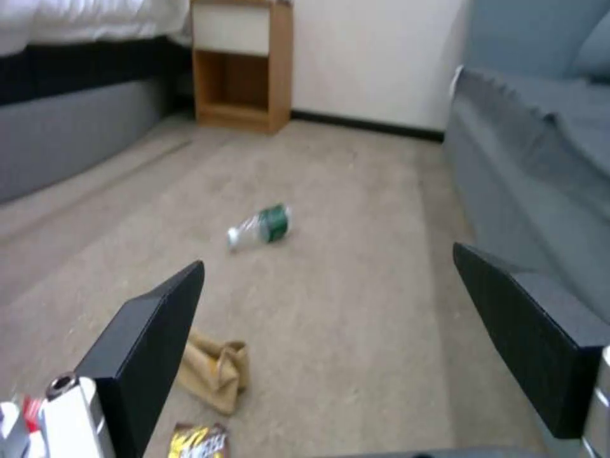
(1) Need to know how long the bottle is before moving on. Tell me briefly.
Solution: It's 6.2in long.
